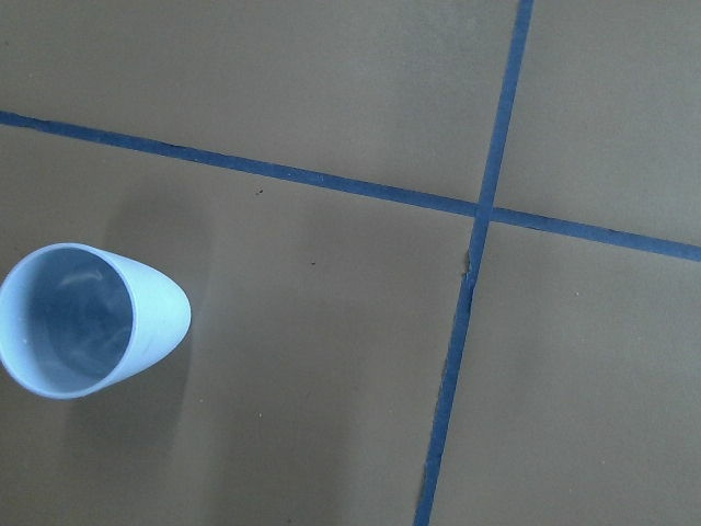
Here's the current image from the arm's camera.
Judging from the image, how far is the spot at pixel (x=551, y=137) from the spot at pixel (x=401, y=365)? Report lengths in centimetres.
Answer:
19.1 centimetres
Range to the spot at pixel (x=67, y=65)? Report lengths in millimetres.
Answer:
383 millimetres
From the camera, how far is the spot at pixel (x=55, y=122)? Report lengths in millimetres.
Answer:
380 millimetres
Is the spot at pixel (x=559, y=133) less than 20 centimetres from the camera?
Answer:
no
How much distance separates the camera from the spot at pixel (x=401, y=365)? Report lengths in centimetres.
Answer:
34.9 centimetres
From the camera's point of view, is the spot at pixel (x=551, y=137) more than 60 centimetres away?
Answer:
no
